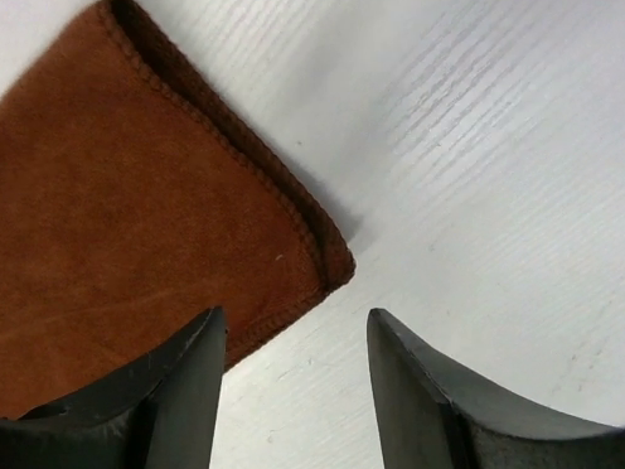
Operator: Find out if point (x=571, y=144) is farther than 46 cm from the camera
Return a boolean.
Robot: False
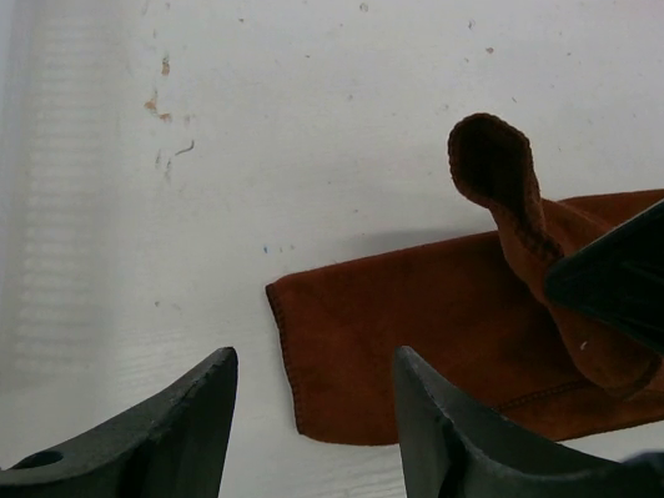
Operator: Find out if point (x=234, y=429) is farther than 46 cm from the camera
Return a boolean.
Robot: False
